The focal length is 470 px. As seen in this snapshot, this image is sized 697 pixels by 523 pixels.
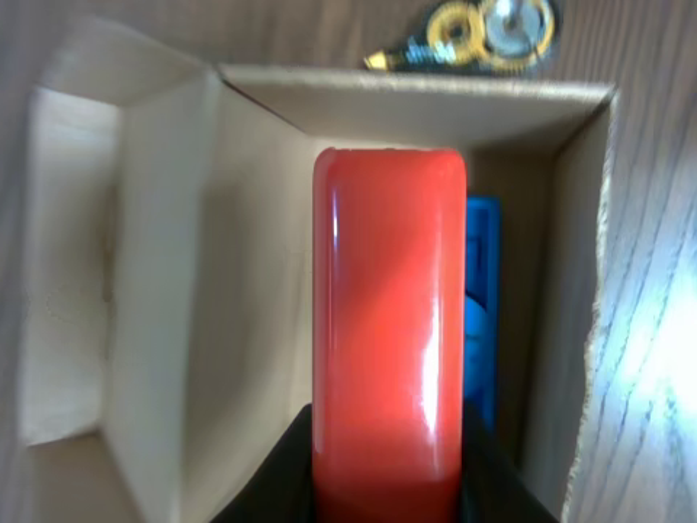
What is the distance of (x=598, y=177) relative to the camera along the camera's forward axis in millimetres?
143

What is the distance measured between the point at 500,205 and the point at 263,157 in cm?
11.9

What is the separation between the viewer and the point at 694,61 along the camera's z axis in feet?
0.704

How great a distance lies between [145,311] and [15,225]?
0.167 m

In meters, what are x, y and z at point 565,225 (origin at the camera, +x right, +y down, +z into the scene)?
(0.089, -0.015, 0.188)

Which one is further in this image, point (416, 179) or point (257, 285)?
point (257, 285)

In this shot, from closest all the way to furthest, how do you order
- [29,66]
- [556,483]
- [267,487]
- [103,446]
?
[267,487], [556,483], [103,446], [29,66]

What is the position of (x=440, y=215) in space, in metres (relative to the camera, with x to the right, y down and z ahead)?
(0.013, -0.006, 0.065)

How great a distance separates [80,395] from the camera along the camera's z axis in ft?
0.932

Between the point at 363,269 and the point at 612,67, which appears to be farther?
the point at 612,67

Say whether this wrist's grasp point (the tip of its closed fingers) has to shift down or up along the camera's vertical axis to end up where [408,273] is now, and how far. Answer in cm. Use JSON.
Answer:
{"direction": "up", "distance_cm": 3.2}

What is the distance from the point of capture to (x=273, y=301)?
23.9cm

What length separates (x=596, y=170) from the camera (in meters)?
0.147

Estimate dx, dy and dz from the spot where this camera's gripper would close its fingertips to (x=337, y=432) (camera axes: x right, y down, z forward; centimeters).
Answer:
(-0.7, -1.0, -2.9)

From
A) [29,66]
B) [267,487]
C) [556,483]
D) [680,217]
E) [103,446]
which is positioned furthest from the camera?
[29,66]

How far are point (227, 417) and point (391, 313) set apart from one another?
166 millimetres

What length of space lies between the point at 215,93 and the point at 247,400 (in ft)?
0.447

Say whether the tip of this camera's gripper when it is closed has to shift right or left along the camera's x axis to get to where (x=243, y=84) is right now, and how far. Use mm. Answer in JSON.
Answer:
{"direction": "left", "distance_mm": 44}

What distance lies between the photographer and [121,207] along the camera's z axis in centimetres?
27.1

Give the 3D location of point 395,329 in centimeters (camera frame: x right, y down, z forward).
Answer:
(0.7, 0.9, 6.6)

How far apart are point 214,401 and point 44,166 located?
16.2cm

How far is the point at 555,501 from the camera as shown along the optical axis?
154 mm

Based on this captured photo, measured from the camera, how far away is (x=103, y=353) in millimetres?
287

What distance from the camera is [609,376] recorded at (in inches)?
9.09

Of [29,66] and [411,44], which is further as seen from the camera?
[29,66]

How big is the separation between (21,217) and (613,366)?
368 millimetres

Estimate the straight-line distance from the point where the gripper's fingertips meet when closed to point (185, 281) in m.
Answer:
0.111
